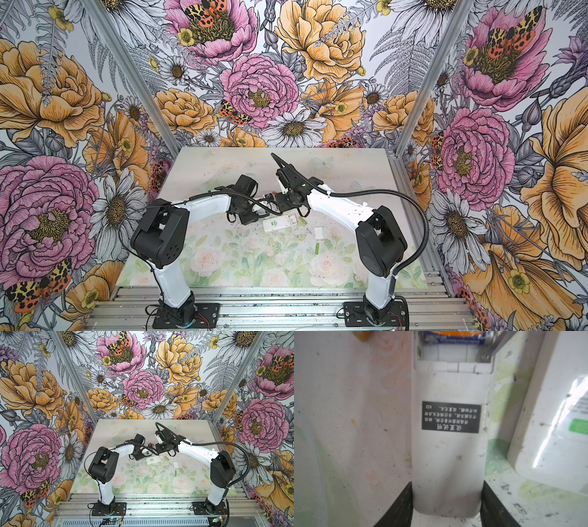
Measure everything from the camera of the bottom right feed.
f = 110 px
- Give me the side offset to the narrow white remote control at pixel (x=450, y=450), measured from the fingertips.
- right: 0.1 inches
